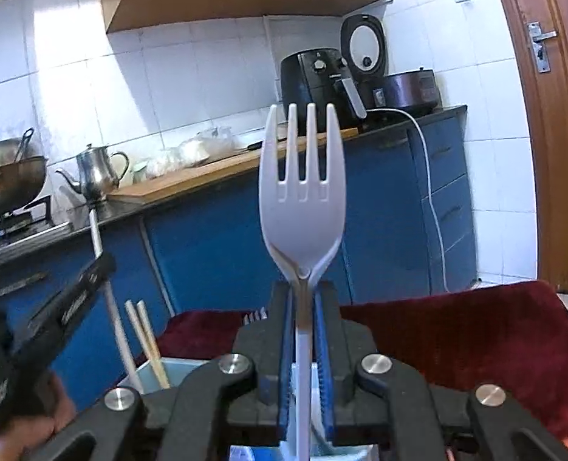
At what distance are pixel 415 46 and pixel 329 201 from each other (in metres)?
1.52

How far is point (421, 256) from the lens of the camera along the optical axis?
3.958ft

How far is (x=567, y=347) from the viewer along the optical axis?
0.28m

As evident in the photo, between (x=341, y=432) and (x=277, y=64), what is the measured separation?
1487 mm

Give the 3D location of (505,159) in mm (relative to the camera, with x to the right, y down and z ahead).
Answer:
(853, -260, 1233)

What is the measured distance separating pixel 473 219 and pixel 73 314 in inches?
60.85

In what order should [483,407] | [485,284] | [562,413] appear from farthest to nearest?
[485,284], [562,413], [483,407]

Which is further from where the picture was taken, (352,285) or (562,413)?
(352,285)

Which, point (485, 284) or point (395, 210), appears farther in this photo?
point (485, 284)

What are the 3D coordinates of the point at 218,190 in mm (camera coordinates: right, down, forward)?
(-133, -80, 750)

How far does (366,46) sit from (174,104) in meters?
0.82

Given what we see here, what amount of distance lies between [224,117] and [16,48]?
2.572ft

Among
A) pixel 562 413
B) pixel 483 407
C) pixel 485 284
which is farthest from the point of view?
pixel 485 284

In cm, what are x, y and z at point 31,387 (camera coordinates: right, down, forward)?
(-14.1, 9.1, 15.9)

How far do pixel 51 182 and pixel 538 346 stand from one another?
46.89 inches

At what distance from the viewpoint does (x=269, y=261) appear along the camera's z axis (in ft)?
2.76

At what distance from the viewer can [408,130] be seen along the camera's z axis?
1.10m

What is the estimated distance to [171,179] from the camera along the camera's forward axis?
806 millimetres

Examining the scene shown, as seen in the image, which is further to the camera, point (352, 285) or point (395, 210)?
point (395, 210)

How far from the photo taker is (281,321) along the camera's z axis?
101mm

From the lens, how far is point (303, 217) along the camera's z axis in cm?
12.6

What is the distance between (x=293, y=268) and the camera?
0.12 meters

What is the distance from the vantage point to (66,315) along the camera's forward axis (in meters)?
0.19
